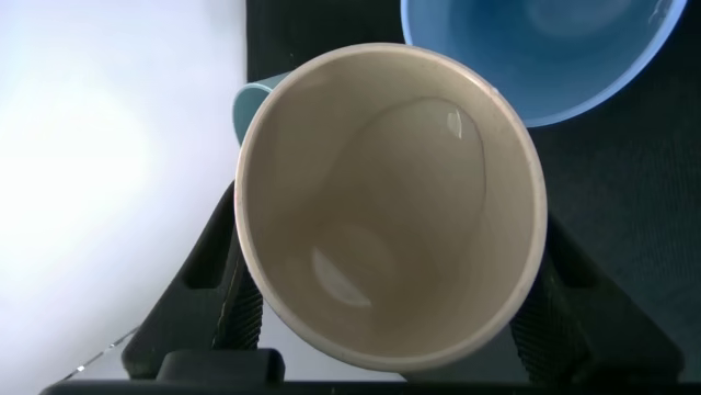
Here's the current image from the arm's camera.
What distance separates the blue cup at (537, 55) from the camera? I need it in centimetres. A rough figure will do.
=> Approximately 18 centimetres.
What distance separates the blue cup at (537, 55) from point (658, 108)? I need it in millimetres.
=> Approximately 63 millimetres.
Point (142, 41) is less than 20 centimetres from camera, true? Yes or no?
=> No.
